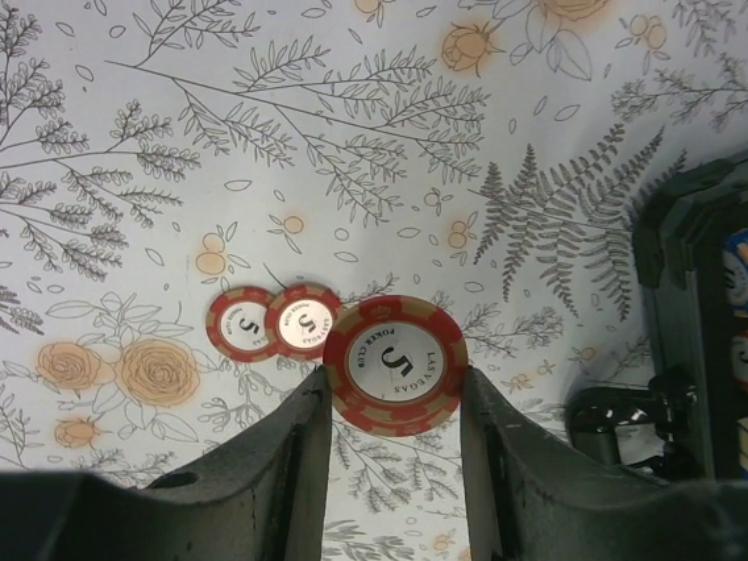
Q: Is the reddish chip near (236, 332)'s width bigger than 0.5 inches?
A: Yes.
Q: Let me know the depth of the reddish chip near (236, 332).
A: It's roughly 25.2 centimetres from the lens.
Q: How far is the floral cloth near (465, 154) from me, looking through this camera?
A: Approximately 23.6 centimetres.
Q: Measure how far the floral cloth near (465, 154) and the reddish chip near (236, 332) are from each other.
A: It comes to 13.8 centimetres.
